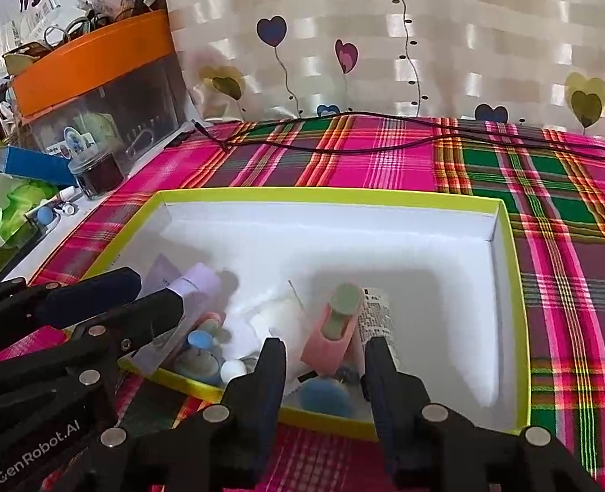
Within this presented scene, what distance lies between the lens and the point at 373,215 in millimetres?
239

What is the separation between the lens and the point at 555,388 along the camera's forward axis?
0.132 meters

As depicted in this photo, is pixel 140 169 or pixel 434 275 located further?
pixel 140 169

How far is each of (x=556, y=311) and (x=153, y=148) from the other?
565 mm

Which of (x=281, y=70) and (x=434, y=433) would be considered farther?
(x=281, y=70)

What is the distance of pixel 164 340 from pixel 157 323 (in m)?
0.024

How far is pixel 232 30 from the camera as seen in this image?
1.314 feet

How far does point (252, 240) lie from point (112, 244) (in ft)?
0.381

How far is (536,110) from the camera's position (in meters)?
0.353

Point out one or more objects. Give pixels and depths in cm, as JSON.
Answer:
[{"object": "pink clip", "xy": [337, 328], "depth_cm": 15.9}]

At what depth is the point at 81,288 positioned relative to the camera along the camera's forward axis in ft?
0.466

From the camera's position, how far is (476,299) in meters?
0.186

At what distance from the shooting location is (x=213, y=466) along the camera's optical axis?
62 mm

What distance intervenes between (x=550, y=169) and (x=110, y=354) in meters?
0.379

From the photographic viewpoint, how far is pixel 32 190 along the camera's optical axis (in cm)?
41.8

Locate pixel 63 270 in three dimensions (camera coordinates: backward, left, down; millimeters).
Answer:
(-299, 250, 23)

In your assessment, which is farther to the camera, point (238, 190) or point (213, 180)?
point (213, 180)

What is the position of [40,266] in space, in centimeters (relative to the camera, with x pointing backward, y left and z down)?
(-31.6, 30.6, 2.0)
